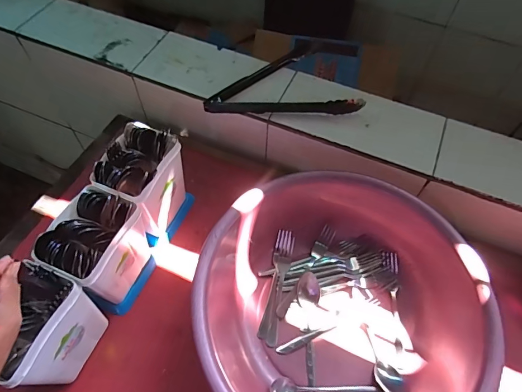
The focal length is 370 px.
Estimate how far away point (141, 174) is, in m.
0.550
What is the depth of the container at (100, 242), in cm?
53.1
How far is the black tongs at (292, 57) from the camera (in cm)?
72.6
